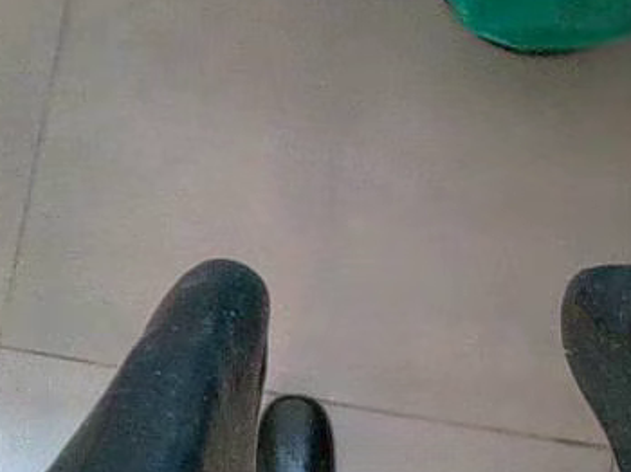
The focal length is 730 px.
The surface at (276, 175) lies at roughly 68cm from the camera.
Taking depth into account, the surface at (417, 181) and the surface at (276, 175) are 13cm apart.
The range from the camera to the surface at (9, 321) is 69cm.
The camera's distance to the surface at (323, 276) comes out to 67cm.
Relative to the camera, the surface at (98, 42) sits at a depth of 72cm.
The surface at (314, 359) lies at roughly 66cm from the camera.
